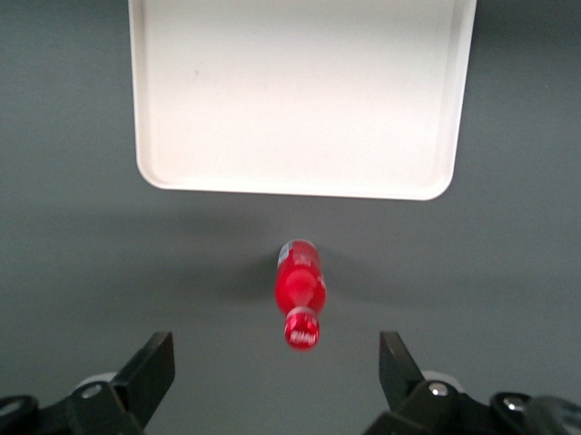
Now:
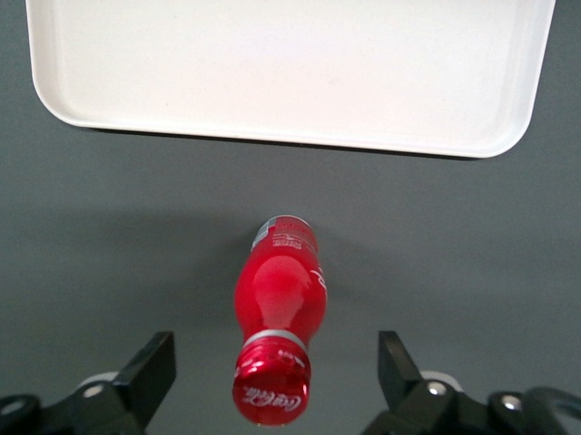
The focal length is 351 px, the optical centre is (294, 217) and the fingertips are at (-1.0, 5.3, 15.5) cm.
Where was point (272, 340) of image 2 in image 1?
[300, 312]
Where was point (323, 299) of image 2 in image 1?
[324, 293]
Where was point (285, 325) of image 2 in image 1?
[305, 304]
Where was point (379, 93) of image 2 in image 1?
[355, 161]
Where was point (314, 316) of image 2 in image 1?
[320, 301]
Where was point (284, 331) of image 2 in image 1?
[305, 307]
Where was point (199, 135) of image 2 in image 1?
[240, 192]
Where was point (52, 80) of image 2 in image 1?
[148, 160]
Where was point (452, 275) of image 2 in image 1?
[412, 277]
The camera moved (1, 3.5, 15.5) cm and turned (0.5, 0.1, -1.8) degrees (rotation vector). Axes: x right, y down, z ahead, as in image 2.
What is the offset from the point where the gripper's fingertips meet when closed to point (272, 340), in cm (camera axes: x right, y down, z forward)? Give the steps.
Match in image 1: (300, 312)
Lens distortion: small, but the point shifts too little to triangulate reliably
Depth by eye ~ 13.1 cm
Right of the camera = (x - centre x) * depth / focal length = (272 - 294) * 13.1 / 351 = -0.8 cm
Down from the camera = (y - centre y) * depth / focal length = (340 - 217) * 13.1 / 351 = 4.6 cm
From the fingertips = (right, down, depth) - fingertips = (-0.8, 4.6, 13.1) - (-1.0, 5.3, 15.5) = (0.2, -0.7, -2.4) cm
Between the fingers? maybe
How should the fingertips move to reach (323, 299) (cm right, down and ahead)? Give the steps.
Match in image 1: (324, 293)
Lens distortion: small
Without the rotation = (324, 293) rotated by (-0.5, -0.1, 1.8) degrees = (321, 297)
Parallax in x = 321 - 323 = -2 px, too small to triangulate
Depth by eye ~ 18.5 cm
Right of the camera = (x - centre x) * depth / focal length = (323 - 294) * 18.5 / 351 = 1.5 cm
Down from the camera = (y - centre y) * depth / focal length = (299 - 217) * 18.5 / 351 = 4.3 cm
From the fingertips = (right, down, depth) - fingertips = (1.5, 4.3, 18.5) - (-1.0, 5.3, 15.5) = (2.5, -1.0, 3.0) cm
Between the fingers? no
